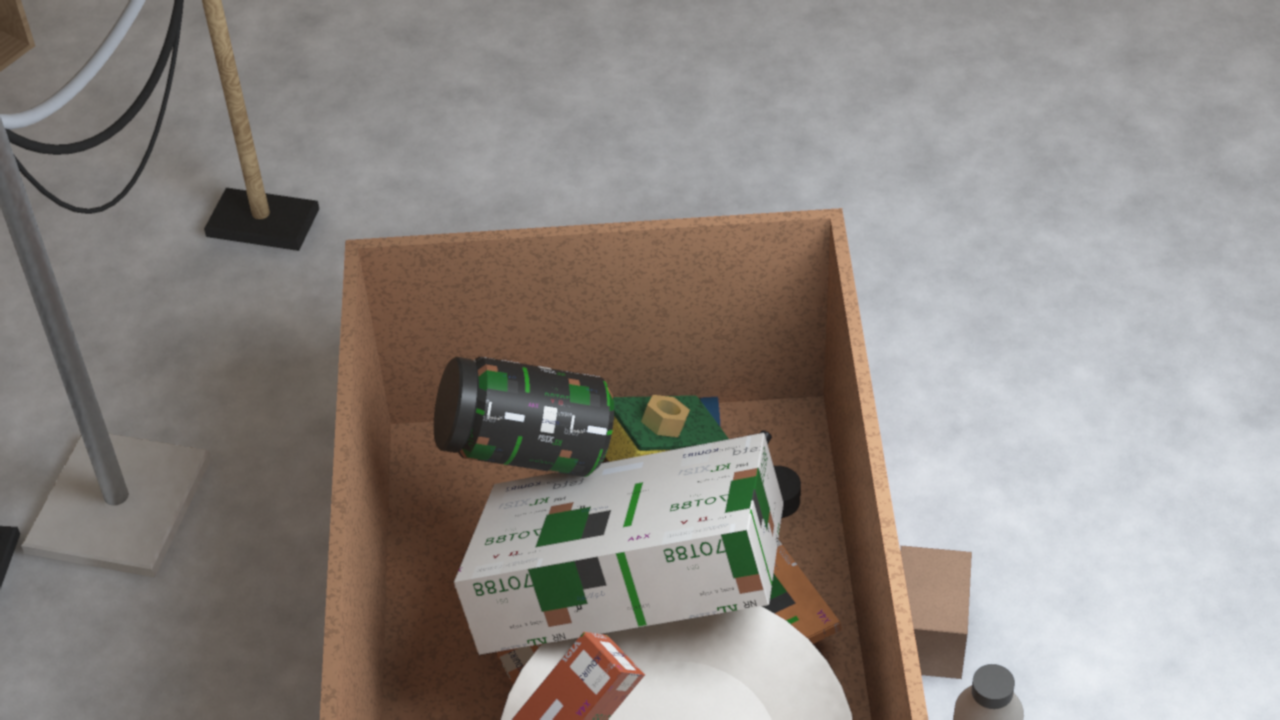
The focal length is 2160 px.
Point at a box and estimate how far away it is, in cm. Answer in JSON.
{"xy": [938, 607], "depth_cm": 166.0}
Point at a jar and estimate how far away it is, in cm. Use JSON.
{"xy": [523, 415], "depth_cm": 160.7}
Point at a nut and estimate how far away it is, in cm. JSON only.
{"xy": [665, 416], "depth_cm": 172.1}
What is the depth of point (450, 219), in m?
2.058
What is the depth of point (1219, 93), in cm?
213.9
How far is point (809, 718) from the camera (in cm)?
155.3
